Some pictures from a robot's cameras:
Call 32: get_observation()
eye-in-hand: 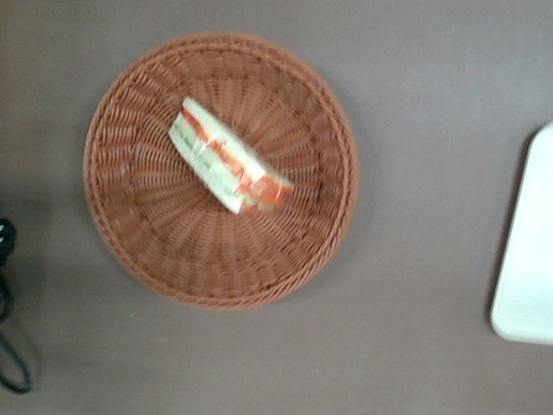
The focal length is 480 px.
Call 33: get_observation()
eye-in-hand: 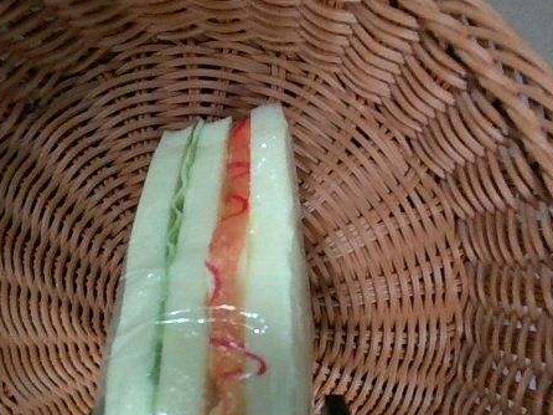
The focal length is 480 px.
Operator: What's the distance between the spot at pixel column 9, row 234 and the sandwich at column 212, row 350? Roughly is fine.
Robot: 13cm
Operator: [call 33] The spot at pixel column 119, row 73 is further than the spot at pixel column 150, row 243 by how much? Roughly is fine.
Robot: 5cm
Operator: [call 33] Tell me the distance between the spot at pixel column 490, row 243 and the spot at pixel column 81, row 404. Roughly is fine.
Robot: 19cm
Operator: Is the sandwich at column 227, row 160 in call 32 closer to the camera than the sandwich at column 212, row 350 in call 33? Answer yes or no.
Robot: No
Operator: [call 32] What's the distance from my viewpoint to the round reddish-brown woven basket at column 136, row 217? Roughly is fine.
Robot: 56cm
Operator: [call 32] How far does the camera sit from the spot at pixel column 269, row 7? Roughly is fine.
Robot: 54cm
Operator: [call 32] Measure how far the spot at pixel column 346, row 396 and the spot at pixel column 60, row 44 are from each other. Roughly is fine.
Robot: 54cm
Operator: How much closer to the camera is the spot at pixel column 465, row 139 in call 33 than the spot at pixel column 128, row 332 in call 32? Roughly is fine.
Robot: 45cm
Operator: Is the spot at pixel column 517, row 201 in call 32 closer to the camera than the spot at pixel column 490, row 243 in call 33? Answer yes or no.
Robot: No
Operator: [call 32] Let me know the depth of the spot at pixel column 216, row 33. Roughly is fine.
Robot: 49cm
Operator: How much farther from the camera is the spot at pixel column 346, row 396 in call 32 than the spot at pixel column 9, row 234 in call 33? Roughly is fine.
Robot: 41cm
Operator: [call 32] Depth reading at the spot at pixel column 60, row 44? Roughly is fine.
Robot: 55cm
